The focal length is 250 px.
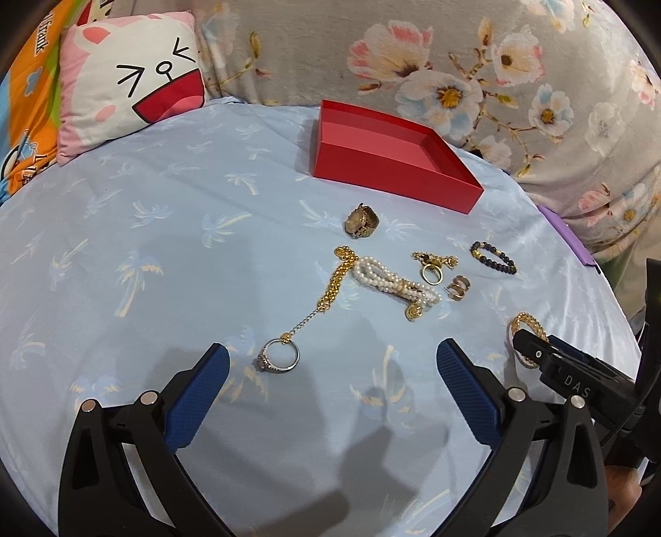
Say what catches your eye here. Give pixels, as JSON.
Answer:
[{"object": "cartoon-face cushion", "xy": [132, 87]}, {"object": "open red box", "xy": [393, 155]}, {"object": "gold chain", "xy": [336, 281]}]

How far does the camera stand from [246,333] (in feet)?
0.45

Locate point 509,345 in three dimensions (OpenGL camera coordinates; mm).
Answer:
(156, -67, -174)

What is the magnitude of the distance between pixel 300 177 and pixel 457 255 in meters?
0.20

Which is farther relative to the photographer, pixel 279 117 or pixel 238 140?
pixel 279 117

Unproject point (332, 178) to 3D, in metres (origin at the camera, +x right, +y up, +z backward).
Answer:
(0.002, 0.110, -0.300)

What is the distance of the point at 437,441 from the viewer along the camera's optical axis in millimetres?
111

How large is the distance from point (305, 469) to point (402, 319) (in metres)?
0.12

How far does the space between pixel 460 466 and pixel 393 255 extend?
17.8cm

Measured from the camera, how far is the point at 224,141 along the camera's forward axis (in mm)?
330

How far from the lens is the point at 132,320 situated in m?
0.12

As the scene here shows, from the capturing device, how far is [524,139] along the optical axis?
48.8 centimetres

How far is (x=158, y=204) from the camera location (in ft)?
0.64

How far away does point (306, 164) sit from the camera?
31.8cm

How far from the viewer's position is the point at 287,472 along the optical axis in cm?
8.9

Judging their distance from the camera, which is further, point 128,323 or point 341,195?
point 341,195

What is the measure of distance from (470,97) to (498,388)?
66.8 centimetres

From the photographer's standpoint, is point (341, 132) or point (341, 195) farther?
point (341, 132)
